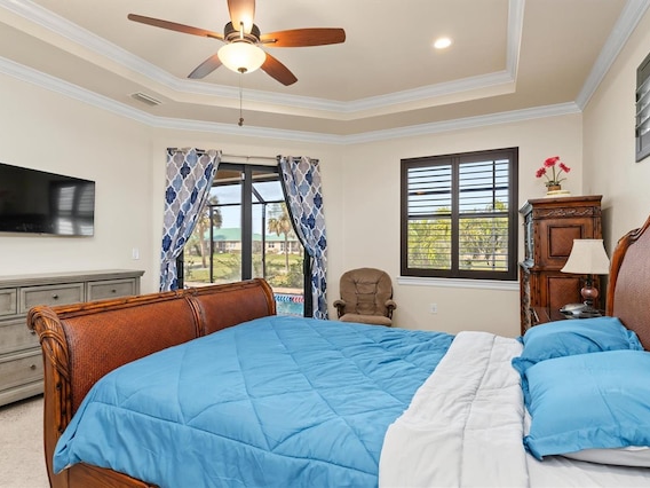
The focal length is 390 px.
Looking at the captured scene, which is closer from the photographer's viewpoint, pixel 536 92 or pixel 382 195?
pixel 536 92

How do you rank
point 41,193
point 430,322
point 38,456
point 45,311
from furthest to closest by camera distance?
point 430,322
point 41,193
point 38,456
point 45,311

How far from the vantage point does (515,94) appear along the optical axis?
3956 mm

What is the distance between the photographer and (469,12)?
9.59ft

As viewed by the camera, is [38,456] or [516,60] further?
[516,60]

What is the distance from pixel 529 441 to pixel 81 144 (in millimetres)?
4264

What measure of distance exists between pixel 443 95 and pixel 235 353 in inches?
140

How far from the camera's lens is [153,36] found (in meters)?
3.14

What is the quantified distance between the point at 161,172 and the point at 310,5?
269 cm

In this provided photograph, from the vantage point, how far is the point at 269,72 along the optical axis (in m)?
2.90

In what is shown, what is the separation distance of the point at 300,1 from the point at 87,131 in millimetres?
2504

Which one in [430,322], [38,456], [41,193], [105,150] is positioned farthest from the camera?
[430,322]

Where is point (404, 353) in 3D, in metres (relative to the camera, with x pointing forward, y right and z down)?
(2.08, 0.42, 0.57)

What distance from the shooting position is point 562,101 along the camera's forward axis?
4.17 m

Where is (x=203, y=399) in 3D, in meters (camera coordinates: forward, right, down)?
(1.44, -0.46, 0.58)

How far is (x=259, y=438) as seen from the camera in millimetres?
1274

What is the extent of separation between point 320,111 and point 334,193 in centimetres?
115

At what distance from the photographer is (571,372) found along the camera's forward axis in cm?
137

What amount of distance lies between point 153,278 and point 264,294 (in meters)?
2.04

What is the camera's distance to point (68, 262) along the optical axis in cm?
366

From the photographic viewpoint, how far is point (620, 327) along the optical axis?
6.33 feet

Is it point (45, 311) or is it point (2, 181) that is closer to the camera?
point (45, 311)

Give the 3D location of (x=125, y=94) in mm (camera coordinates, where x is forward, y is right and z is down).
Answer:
(3838, -1997, -1490)
